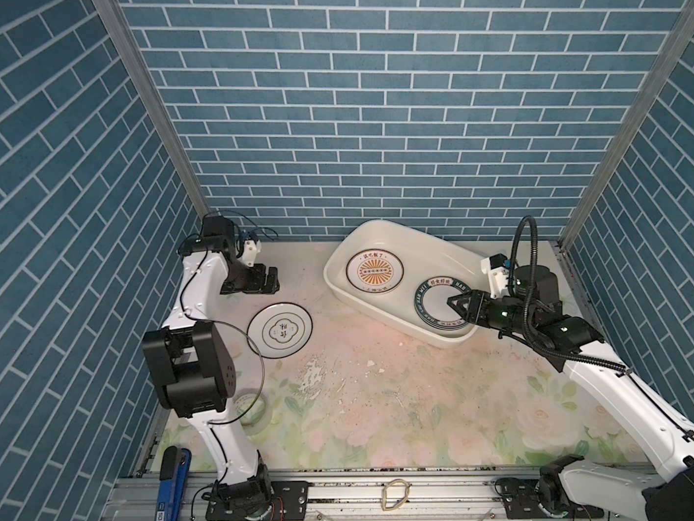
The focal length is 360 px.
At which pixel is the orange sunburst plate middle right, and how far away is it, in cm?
(371, 271), 113.7 cm
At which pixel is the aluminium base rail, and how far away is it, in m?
(129, 505), 0.758 m
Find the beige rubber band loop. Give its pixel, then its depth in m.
(385, 506), 0.738 m
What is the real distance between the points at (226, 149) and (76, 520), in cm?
88.0
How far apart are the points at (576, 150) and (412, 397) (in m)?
0.812
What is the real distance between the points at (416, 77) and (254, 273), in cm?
59.4
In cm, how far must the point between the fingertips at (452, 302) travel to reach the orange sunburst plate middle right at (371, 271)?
40.4
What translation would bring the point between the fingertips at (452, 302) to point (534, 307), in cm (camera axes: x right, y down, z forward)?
9.2, -0.7, -19.8
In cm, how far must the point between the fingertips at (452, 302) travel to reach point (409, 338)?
25.5
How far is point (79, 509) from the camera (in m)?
0.680
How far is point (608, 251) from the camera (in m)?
1.052
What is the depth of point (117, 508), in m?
0.746
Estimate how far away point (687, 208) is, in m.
0.786
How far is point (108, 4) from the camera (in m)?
0.725
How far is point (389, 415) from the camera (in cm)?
87.0
